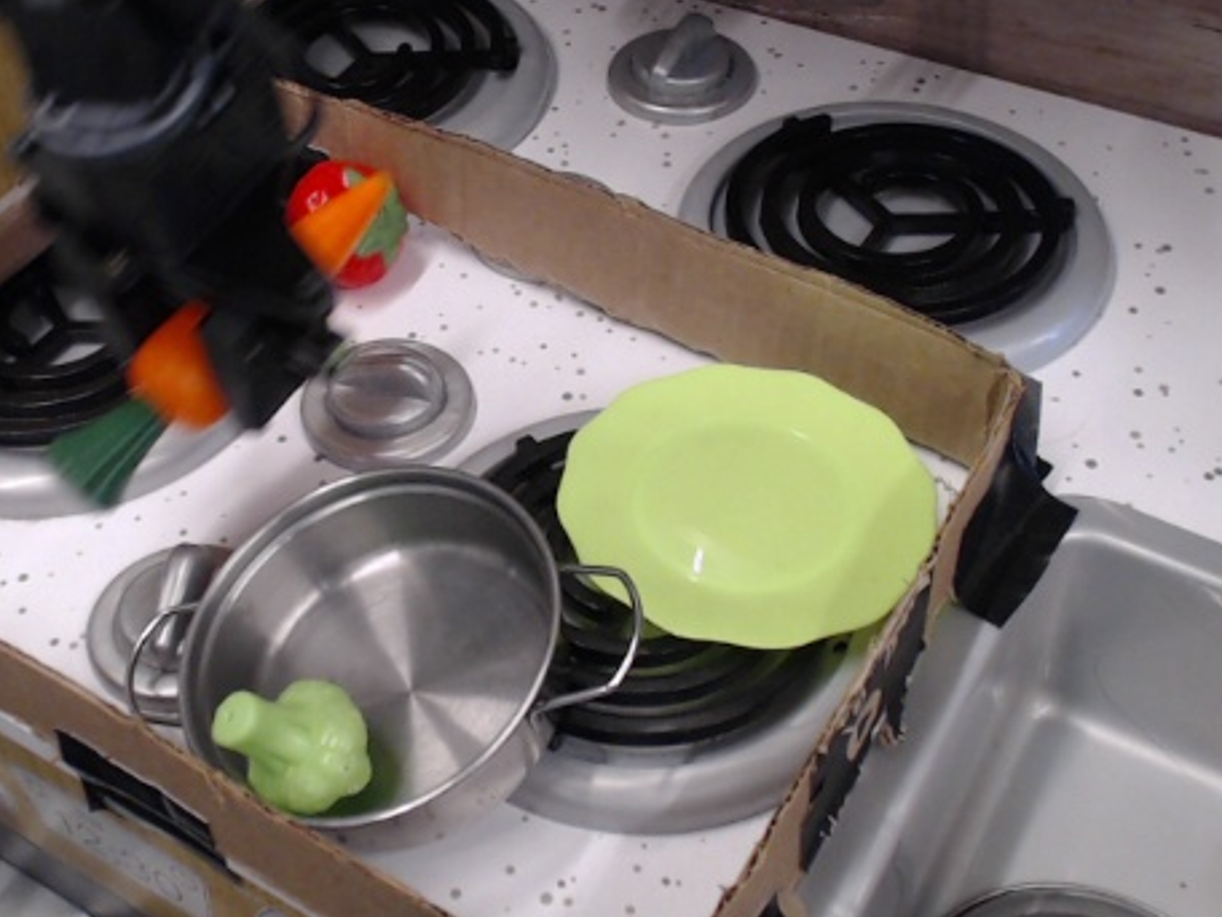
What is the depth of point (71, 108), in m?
0.348
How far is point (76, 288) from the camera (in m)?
0.420
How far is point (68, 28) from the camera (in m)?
0.328
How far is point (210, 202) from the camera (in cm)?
38.1
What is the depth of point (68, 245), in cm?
40.6
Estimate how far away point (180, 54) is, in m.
0.355
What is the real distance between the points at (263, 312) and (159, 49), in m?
0.071
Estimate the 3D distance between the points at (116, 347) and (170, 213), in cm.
8.0
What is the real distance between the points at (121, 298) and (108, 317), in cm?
0.6
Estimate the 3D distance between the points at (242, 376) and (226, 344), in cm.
1.2
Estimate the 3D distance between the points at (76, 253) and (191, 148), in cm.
5.8
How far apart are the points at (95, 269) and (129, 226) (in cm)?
3.5
